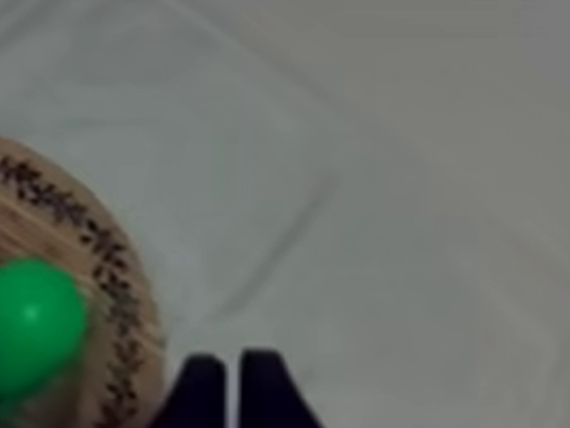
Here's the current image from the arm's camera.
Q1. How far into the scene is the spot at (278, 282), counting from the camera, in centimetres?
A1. 52.4

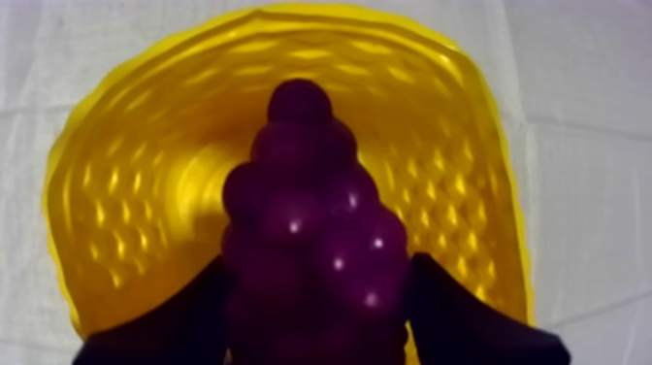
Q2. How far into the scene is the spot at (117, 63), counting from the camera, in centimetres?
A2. 20.7

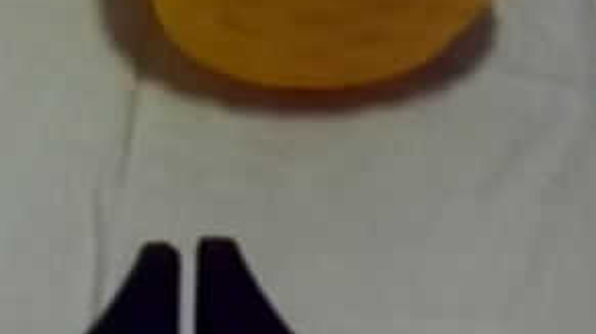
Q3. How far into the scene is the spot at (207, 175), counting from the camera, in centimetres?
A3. 29.2

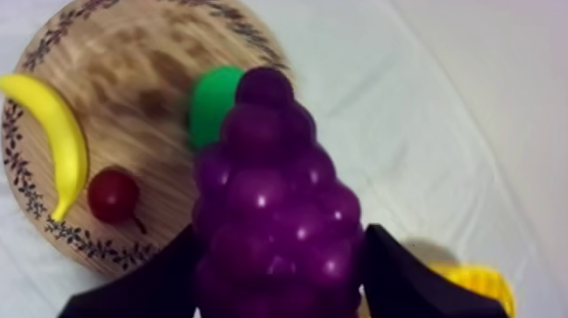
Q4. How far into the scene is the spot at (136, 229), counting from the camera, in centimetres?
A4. 28.7

